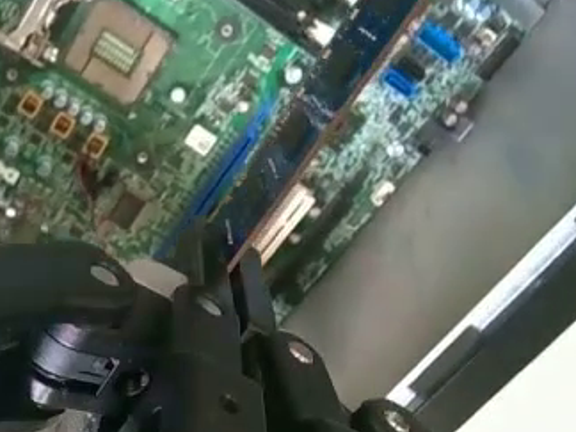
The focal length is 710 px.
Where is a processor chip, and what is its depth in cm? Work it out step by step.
Location: (116, 50)
Endpoints: (81, 25), (154, 73)
Apparent span = √((154 − 81)² + (73 − 25)²) = 87 px
Real span ≈ 4.0 cm
Distance = focal length × real span ÷ apparent span = 710 × 4.0 ÷ 87 = 32.6 cm
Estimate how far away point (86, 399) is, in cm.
11.0
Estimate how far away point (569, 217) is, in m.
0.214
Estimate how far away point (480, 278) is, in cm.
27.5
